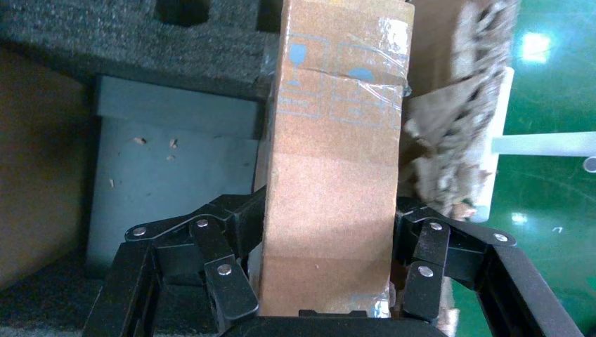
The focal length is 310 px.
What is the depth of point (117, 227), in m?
0.334
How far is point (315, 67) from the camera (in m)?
0.118
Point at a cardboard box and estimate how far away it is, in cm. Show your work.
Position in the image: (344, 50)
Endpoints: (272, 152), (397, 163)
Size in pixels = √((397 − 272)² + (163 − 152)²) = 125 px
Actual size ≈ 5.0 cm
Distance from the camera = focal length × actual size / size in pixels = 310 × 5.0 / 125 = 12.4 cm
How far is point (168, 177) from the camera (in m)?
0.335
